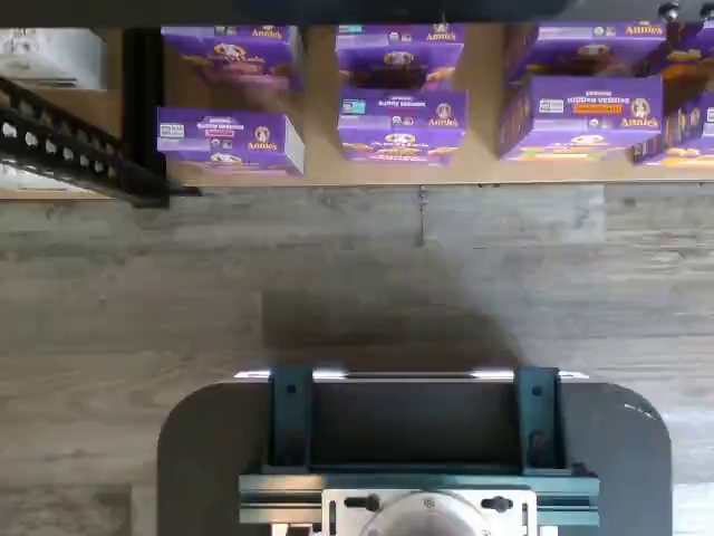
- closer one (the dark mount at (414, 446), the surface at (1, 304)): the dark mount at (414, 446)
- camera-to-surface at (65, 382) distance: 102.6 centimetres
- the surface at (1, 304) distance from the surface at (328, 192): 52.4 centimetres
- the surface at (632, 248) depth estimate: 98.9 centimetres
